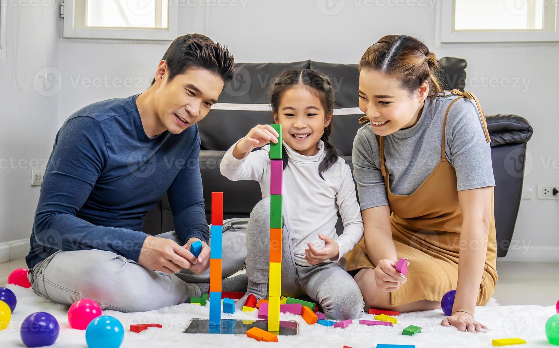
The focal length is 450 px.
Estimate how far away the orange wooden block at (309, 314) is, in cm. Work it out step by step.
Opposite edges: (301, 308), (316, 322)
True span ≈ 4.8 cm
Span in pixels = sqrt((316 - 301)^2 + (322 - 308)^2) = 21 px
Depth = focal length * true span / span in pixels = 450 * 4.8 / 21 = 102.9 cm
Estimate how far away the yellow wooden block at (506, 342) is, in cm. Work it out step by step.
Opposite edges: (491, 343), (525, 340)
True span ≈ 6.9 cm
Span in pixels = sqrt((525 - 491)^2 + (343 - 340)^2) = 34 px
Depth = focal length * true span / span in pixels = 450 * 6.9 / 34 = 91.3 cm
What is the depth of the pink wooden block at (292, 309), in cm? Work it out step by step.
Opposite edges: (280, 308), (301, 309)
True span ≈ 5.4 cm
Span in pixels = sqrt((301 - 280)^2 + (309 - 308)^2) = 21 px
Depth = focal length * true span / span in pixels = 450 * 5.4 / 21 = 115.7 cm
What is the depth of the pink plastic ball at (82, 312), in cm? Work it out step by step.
Opposite edges: (67, 314), (102, 314)
True span ≈ 7.4 cm
Span in pixels = 102 - 67 = 35 px
Depth = focal length * true span / span in pixels = 450 * 7.4 / 35 = 95.1 cm
